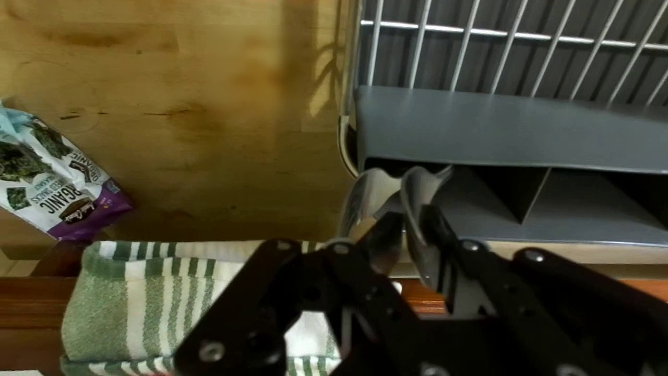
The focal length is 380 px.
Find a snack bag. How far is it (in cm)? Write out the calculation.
Pixel: (59, 191)
Opposite edges: (22, 217), (74, 145)
Apparent size = √((74 − 22)² + (217 − 145)²) = 89 px
True size ≈ 8.6 cm
Depth = focal length × true size ÷ apparent size = 380 × 8.6 ÷ 89 = 36.7 cm
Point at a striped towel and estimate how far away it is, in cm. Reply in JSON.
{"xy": [152, 283], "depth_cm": 26.5}
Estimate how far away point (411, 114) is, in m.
0.238
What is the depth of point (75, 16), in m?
0.289
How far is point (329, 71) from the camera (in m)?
0.320
